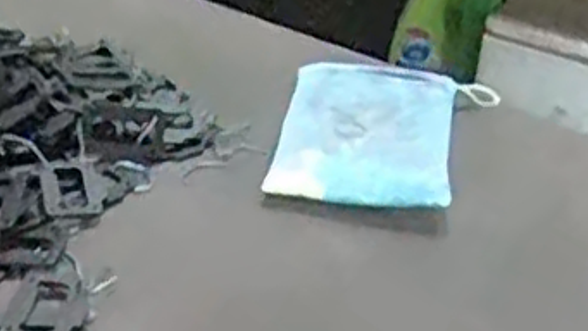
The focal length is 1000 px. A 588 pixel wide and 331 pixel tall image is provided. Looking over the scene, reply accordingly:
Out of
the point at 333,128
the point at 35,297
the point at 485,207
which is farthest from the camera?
the point at 333,128

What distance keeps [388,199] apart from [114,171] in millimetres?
179

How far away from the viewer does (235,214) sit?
2.092 ft

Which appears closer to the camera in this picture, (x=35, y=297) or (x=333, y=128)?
(x=35, y=297)

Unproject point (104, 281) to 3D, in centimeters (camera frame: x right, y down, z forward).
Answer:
(-10.5, 6.5, 57.4)

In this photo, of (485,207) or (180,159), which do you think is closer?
(485,207)

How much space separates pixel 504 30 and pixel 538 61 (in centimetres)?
8.1

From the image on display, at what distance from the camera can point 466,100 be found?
2.518 feet

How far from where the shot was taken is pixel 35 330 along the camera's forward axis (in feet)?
1.752

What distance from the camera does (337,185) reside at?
2.101 feet

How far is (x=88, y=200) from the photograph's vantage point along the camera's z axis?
63.5 cm

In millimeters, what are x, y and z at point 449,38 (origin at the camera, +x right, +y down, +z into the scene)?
(292, -239, 1861)

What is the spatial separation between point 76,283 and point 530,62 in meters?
1.298

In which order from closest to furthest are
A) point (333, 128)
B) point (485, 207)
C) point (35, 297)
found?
point (35, 297), point (485, 207), point (333, 128)

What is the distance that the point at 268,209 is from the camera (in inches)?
25.12

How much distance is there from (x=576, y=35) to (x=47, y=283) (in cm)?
127.5

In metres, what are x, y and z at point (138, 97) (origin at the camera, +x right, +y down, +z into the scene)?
(-0.107, -0.047, 0.705)

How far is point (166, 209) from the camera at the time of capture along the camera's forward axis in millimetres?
648

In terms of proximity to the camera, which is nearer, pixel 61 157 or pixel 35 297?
pixel 35 297

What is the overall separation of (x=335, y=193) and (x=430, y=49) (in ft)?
4.367

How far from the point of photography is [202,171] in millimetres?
678

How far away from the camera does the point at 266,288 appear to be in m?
0.605

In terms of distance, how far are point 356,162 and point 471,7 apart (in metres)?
1.167
